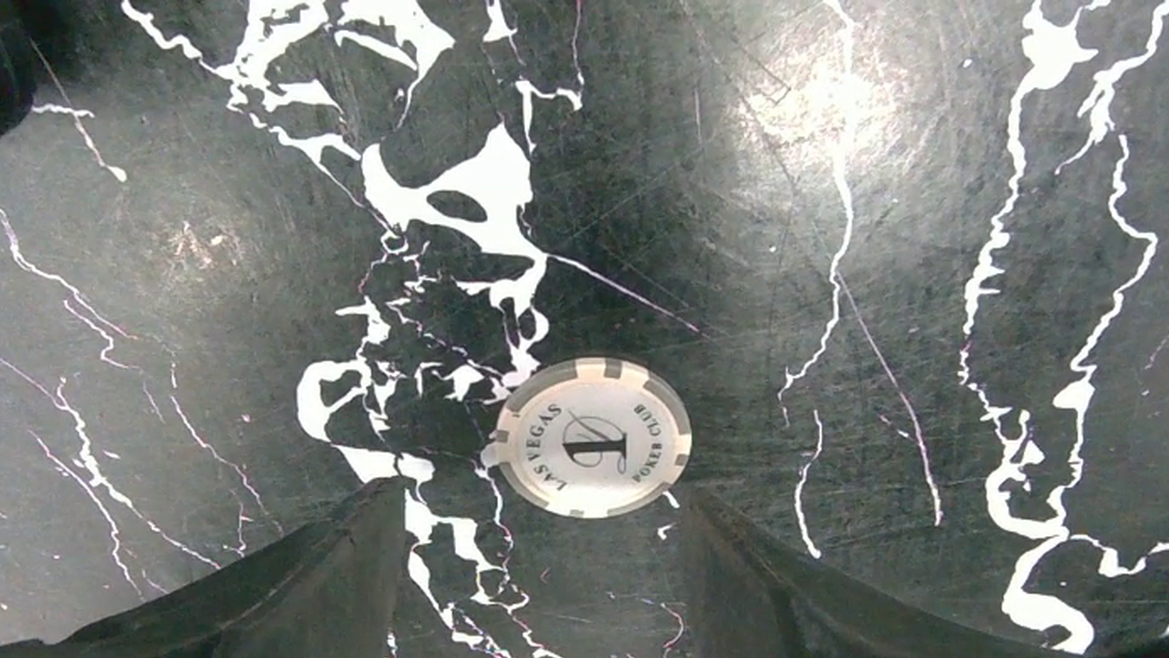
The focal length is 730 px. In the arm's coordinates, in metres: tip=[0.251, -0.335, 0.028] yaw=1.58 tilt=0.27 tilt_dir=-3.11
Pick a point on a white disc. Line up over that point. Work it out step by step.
White disc: pixel (594, 437)
Spot straight below the gripper: (537, 471)
Gap right in the image ~ 0.012 m
Gap up in the image ~ 0.010 m
Image right, in the arm's axes = (cos(yaw), sin(yaw)) = (cos(1.58), sin(1.58)) = (-0.009, 1.000)
Image up, in the arm's axes = (-sin(yaw), cos(yaw)) = (-1.000, -0.009)
Move = gap right * image right + gap up * image up = 0.012 * (-0.009, 1.000) + 0.010 * (-1.000, -0.009) = (-0.010, 0.012) m
New position = tip + move = (0.251, -0.335) + (-0.010, 0.012) = (0.241, -0.323) m
Distance to move = sqrt((-0.010)**2 + 0.012**2) = 0.016 m
Already lined up (within 0.02 m)? 0.016 < 0.02, so yes
